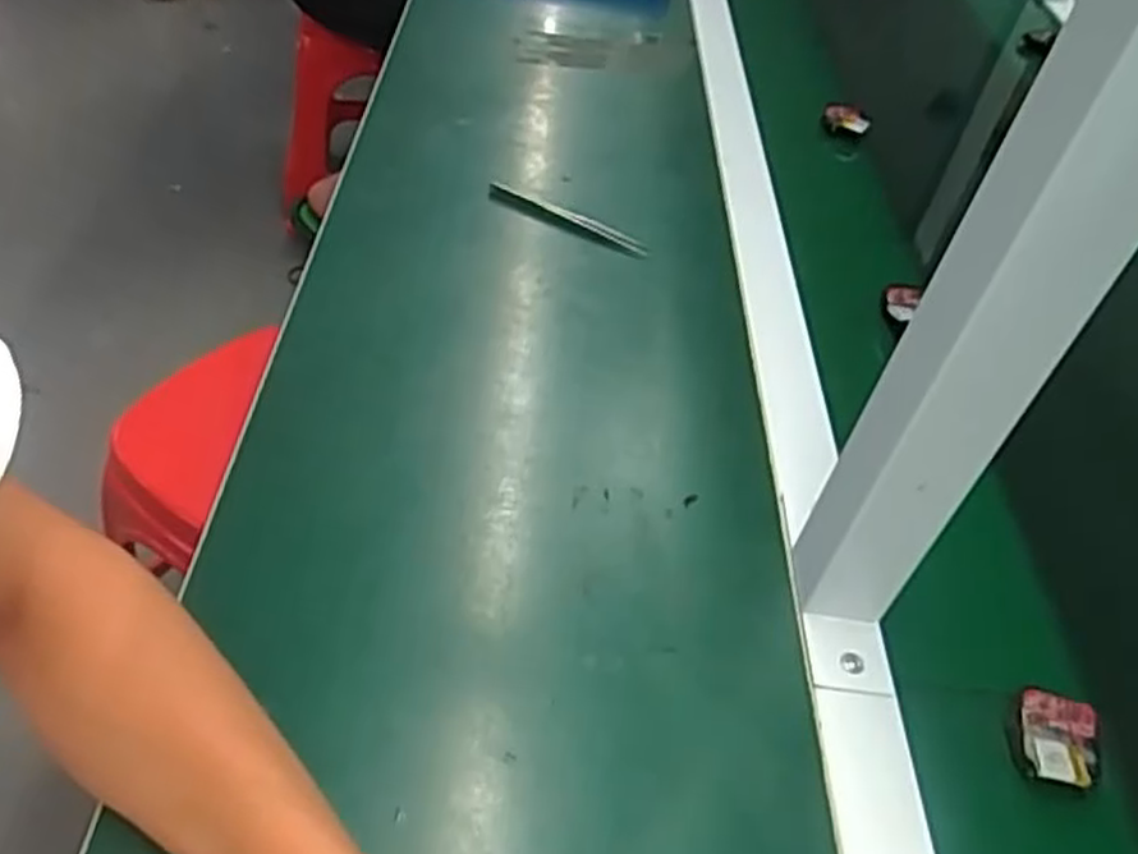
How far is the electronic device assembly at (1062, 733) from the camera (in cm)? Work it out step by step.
Opposite edges: (1056, 694), (1056, 785)
Actual size ≈ 4.1 cm
Size in the image = 785 - 694 = 91 px
Focal length ≈ 930 px
Distance from the camera = focal length * actual size / size in the image = 930 * 4.1 / 91 = 41.9 cm
